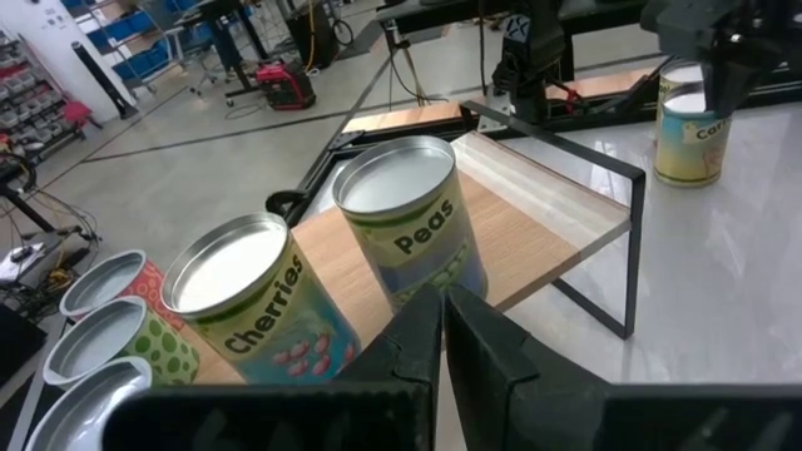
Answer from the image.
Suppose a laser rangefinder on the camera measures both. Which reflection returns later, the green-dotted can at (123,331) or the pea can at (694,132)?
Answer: The pea can.
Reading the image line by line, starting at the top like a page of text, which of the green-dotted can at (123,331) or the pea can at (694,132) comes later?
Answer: The green-dotted can.
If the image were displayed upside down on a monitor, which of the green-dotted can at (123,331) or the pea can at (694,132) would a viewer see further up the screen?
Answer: The green-dotted can.
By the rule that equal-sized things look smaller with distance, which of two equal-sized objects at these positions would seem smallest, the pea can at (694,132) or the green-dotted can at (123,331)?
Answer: The pea can.
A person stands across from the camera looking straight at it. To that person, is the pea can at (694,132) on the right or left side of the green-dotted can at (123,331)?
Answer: Left.
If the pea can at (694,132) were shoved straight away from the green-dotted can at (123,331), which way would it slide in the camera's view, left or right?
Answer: Right.
